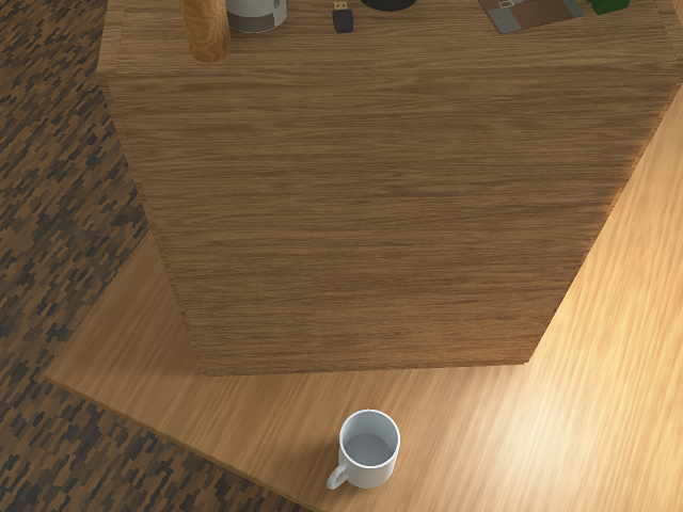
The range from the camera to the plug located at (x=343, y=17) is 67 centimetres.
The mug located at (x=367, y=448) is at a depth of 113 centimetres.
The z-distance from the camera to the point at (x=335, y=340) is 110 centimetres.
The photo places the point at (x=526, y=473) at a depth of 112 centimetres.
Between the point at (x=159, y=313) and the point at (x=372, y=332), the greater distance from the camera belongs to the point at (x=159, y=313).
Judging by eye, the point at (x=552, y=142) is 74 centimetres from the camera.
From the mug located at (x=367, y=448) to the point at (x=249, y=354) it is 23 centimetres.
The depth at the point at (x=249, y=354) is 113 centimetres.
